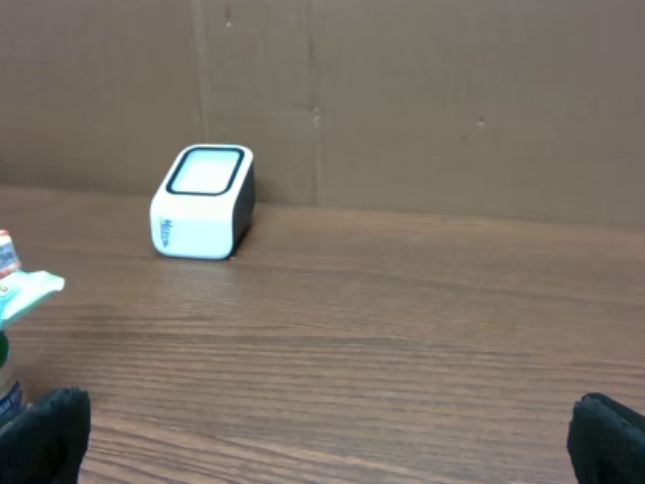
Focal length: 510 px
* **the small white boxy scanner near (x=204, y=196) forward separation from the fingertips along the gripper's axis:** 41.5 centimetres
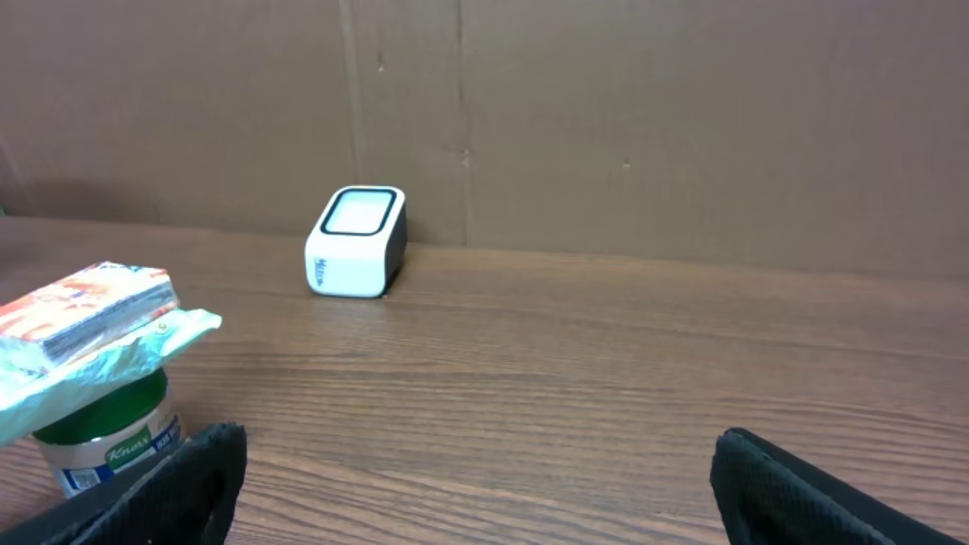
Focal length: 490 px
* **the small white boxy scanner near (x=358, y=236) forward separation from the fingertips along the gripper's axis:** 41.5 centimetres
